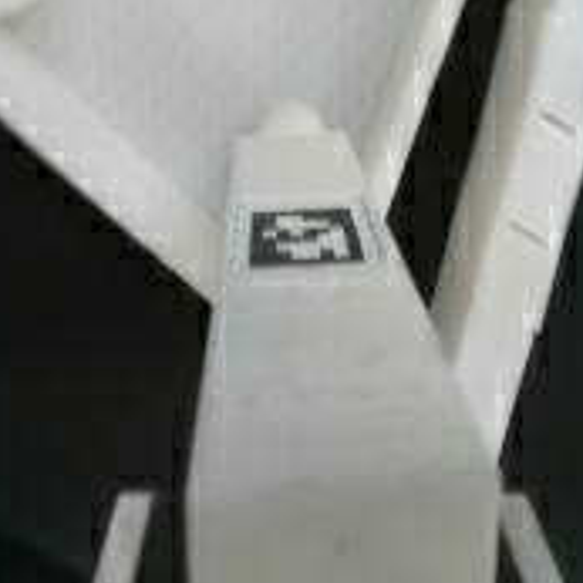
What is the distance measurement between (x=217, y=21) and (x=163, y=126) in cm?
2.8

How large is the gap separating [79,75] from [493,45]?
0.458 feet

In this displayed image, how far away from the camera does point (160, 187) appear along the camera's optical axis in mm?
182

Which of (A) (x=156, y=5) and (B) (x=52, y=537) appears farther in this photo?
(B) (x=52, y=537)

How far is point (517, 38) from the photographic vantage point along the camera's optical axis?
0.165 meters

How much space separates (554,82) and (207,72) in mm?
107

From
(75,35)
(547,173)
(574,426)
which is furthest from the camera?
(574,426)

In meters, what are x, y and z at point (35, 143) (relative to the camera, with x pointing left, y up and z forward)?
(0.079, 0.026, 0.164)

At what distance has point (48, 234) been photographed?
0.190 m

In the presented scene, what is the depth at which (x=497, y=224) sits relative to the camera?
0.521 ft

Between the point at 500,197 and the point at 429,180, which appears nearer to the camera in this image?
the point at 500,197

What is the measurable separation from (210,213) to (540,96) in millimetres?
107

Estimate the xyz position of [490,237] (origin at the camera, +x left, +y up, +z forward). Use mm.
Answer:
(-59, 9, 160)

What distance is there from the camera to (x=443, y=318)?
18.2cm

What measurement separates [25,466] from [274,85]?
0.420ft

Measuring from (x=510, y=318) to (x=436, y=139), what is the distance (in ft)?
0.140

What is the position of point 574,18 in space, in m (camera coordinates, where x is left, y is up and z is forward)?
(-0.079, 0.043, 0.148)

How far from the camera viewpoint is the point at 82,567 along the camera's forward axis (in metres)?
0.216

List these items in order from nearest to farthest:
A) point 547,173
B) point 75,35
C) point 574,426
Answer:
point 547,173 → point 75,35 → point 574,426

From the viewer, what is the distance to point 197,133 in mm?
182

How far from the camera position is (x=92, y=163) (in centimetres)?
17.0

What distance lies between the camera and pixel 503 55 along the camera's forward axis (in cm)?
17.1
